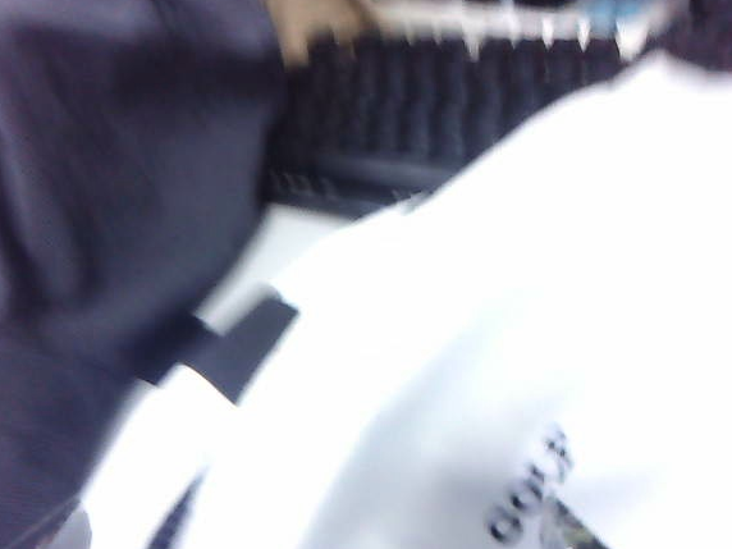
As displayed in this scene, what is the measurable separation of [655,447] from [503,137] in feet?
0.497

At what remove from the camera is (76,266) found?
0.269m

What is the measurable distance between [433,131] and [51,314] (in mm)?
199

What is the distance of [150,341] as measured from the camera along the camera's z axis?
11.48 inches

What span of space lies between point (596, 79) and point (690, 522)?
196 millimetres

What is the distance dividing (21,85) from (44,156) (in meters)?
0.030

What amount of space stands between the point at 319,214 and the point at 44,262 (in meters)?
0.137

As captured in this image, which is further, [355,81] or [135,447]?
[355,81]

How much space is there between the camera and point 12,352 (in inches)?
9.79

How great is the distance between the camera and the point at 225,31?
1.030 ft

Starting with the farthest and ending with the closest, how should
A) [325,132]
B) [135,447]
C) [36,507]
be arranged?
[325,132], [36,507], [135,447]

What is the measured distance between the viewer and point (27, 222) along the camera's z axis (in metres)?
0.253

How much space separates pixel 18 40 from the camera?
0.243 m

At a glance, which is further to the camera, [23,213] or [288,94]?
[288,94]

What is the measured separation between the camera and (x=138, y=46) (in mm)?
276

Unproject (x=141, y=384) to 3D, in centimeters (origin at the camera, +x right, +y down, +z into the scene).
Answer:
(-11.0, 5.4, 28.7)

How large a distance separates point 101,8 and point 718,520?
31.0 cm

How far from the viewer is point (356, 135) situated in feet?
1.029

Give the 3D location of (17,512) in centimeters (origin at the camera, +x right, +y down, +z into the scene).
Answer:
(-14.5, 9.9, 24.3)

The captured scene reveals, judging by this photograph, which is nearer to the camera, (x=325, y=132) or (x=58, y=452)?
(x=58, y=452)

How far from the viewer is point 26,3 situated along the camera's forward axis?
24.6 cm

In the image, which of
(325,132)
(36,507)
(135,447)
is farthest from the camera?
(325,132)

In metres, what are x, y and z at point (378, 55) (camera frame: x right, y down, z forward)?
(0.007, -0.134, 0.357)
